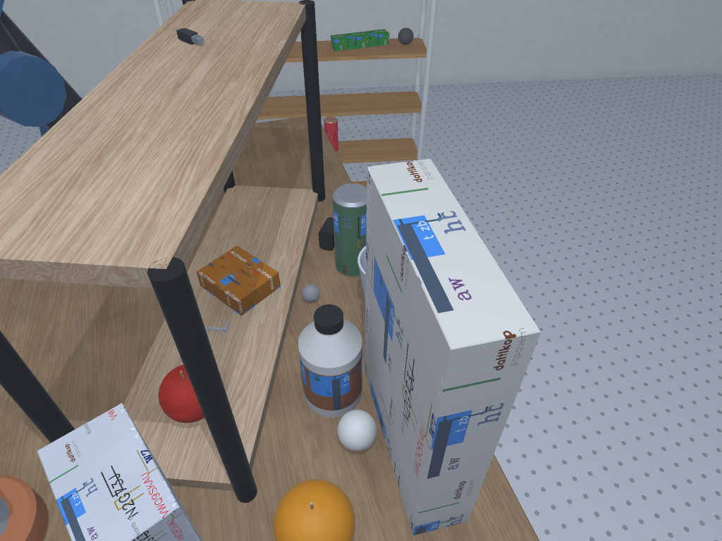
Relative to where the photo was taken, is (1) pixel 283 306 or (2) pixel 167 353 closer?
(2) pixel 167 353

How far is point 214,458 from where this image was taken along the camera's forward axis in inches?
20.95

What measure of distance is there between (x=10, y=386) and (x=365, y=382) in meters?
0.361

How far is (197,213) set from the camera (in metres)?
0.349

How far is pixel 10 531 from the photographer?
18.26 inches

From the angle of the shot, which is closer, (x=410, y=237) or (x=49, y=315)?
(x=410, y=237)

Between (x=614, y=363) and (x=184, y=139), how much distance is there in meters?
1.508

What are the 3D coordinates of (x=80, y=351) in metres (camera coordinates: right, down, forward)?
(-0.361, 0.104, 0.654)

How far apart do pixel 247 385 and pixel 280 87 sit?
2612 mm

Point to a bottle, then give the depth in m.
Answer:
[331,363], 0.520 m

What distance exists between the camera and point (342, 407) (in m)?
0.576

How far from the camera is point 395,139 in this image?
6.889 ft

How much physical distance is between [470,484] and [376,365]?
15.5 cm

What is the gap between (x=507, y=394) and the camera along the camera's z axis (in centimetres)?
34.5

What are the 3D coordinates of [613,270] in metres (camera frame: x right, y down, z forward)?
(0.913, 0.001, 1.846)

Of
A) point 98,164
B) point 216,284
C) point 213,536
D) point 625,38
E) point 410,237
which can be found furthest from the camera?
point 625,38

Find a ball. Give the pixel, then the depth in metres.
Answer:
(357,430), 0.532 metres

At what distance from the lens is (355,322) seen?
2.266 feet

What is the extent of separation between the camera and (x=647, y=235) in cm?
199.0
